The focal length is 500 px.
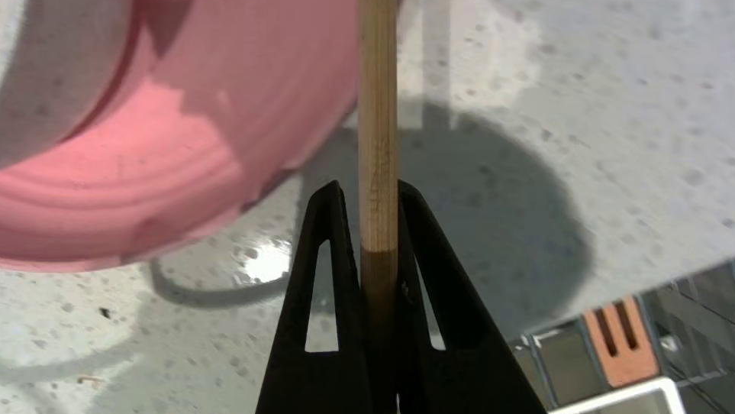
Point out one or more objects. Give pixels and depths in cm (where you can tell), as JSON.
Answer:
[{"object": "glossy pink plate", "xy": [207, 141], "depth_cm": 14.3}, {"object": "speckled stone counter", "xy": [603, 95], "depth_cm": 13.8}, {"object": "slim round wooden chopstick", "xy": [377, 110]}]

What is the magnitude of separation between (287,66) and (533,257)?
0.090 m

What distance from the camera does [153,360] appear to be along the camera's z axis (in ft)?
0.513

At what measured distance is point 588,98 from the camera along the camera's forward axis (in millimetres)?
138

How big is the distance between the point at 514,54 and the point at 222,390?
136 mm

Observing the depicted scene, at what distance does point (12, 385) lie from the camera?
0.160 m

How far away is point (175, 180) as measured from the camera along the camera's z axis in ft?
0.460

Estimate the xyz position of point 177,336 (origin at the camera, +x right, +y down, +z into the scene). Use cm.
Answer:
(-6.3, 4.3, 15.5)

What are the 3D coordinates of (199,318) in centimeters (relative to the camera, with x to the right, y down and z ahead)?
(-5.5, 3.6, 15.4)

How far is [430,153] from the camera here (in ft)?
0.473

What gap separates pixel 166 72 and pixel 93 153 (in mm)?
34

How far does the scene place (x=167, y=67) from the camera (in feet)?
0.463

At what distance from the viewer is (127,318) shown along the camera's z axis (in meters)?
0.155

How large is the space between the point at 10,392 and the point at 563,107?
0.204 m

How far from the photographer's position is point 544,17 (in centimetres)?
13.5
